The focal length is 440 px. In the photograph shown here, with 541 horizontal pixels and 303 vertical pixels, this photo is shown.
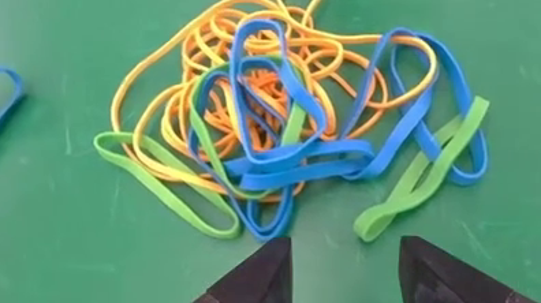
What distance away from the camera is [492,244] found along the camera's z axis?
0.522ft

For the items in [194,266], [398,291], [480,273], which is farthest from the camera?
[194,266]

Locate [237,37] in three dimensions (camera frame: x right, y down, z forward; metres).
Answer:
(-0.014, -0.049, 0.195)

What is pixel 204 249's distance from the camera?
18.2 centimetres

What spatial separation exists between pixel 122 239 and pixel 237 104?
77 mm

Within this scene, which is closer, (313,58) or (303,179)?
(303,179)

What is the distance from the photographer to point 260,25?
0.20 m

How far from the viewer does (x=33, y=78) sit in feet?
0.81

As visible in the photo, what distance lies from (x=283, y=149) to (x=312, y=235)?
0.04m

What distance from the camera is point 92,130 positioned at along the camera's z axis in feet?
0.73

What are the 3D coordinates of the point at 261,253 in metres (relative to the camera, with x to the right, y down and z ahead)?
(-0.002, 0.022, 0.093)

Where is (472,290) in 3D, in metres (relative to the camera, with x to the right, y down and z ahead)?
(0.034, 0.024, 0.071)

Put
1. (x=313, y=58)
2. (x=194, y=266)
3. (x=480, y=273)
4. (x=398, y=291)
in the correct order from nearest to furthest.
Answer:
1. (x=480, y=273)
2. (x=398, y=291)
3. (x=194, y=266)
4. (x=313, y=58)

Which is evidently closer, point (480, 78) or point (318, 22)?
point (480, 78)

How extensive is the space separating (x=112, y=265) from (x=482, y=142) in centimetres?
16.1

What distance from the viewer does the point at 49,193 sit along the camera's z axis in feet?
0.69

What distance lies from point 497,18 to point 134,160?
0.18 meters

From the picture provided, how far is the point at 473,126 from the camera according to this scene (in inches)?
6.63

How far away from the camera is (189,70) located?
8.78 inches

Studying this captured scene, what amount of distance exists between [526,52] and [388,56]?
0.06m

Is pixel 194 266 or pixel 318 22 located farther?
pixel 318 22

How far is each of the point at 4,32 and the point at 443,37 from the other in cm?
24.3

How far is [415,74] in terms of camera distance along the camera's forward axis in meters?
0.20
